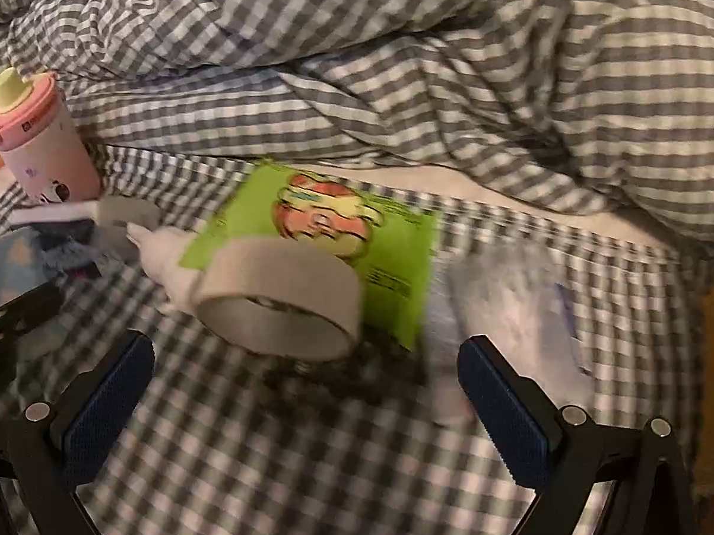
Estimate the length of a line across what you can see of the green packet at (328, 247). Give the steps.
Physical size: about 12.9 cm
Edges: (222, 208), (428, 284)
Apparent size = sqrt((428 - 222)^2 + (284 - 208)^2) = 220 px
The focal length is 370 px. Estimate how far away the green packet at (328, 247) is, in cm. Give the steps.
Depth = focal length * physical size / apparent size = 370 * 12.9 / 220 = 21.7 cm
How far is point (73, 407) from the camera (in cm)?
6.6
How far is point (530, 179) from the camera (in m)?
0.241
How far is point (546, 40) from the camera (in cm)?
17.1
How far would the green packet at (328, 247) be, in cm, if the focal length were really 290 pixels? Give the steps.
Depth = focal length * physical size / apparent size = 290 * 12.9 / 220 = 17.0 cm
